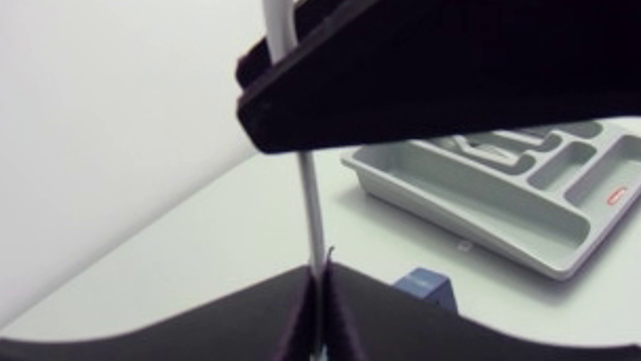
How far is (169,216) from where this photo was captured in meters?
0.756

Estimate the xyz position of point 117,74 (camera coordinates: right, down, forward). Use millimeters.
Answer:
(-322, -163, 693)

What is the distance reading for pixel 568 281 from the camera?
0.418m

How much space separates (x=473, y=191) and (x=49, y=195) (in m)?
0.595

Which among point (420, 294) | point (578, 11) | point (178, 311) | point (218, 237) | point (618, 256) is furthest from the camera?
point (218, 237)

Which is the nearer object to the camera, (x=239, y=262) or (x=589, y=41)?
(x=589, y=41)

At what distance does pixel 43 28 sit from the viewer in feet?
1.922

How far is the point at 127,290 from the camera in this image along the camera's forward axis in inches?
23.38

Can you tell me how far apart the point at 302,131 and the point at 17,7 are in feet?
2.203

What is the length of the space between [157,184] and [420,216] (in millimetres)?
445

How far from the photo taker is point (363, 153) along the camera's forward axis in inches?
26.44

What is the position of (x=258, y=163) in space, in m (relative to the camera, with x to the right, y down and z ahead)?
(-0.112, -0.030, 0.854)

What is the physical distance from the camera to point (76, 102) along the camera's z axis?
25.48 inches

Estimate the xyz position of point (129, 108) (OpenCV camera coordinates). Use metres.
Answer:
(-0.307, -0.112, 0.720)

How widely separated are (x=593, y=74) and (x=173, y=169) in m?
0.788

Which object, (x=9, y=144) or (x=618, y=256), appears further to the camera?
(x=9, y=144)

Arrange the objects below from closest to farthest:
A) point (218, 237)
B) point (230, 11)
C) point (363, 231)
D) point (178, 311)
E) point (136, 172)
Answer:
1. point (178, 311)
2. point (363, 231)
3. point (218, 237)
4. point (136, 172)
5. point (230, 11)

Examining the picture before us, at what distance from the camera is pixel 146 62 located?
2.398 feet

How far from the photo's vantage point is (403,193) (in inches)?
22.38

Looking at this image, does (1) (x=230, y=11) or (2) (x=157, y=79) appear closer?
(2) (x=157, y=79)

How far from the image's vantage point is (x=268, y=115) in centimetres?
8.6

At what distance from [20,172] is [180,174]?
288mm

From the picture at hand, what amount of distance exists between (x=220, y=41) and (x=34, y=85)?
35.6cm
